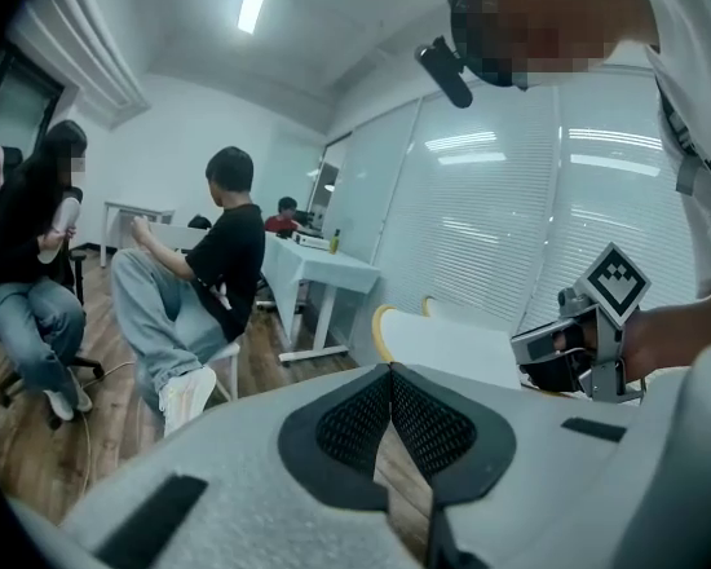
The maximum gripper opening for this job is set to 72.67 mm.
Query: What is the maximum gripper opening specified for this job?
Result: 72.67 mm
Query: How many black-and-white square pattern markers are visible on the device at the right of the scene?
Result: One marker
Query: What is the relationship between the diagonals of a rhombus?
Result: The diagonals of a rhombus bisect each other at right angles.
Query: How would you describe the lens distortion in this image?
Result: The image shows strong wide-angle distortion, with straight lines appearing curved towards the edges.
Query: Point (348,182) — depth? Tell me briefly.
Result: Close to 1.95 meters.
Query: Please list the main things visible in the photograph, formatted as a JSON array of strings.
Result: ["people", "tables", "chairs", "window blinds", "glass partition", "ceiling light", "wooden floor", "black-and-white square marker", "gripper jaws"]
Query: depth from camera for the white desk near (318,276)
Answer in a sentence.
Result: It's roughly 1.11 meters from the lens.
